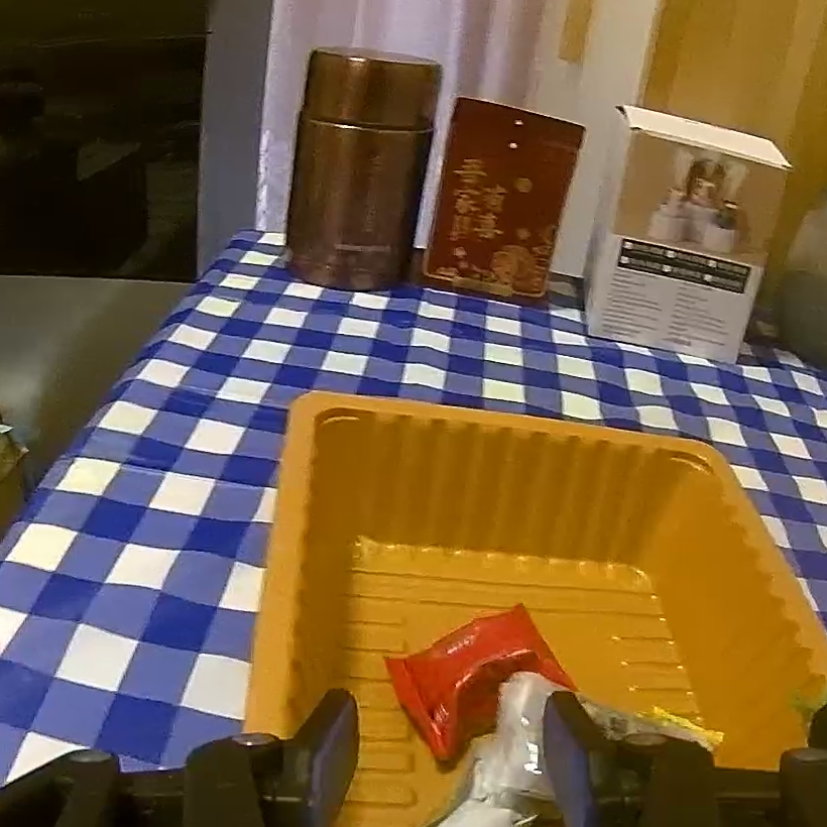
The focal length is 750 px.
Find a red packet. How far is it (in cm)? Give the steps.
Position in the image: (474, 673)
Edges: (408, 719), (542, 636)
Apparent size = √((542 − 408)² + (719 − 636)²) = 158 px
Physical size ≈ 5.9 cm
Distance = focal length × physical size / apparent size = 750 × 5.9 / 158 = 28.0 cm
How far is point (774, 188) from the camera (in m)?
0.51
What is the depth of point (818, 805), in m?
0.08
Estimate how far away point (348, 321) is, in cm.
54.9
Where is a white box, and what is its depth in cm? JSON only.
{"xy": [696, 234], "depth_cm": 54.2}
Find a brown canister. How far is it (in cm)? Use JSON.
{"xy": [363, 168], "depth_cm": 54.2}
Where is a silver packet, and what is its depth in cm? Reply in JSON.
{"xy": [474, 824], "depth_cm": 22.3}
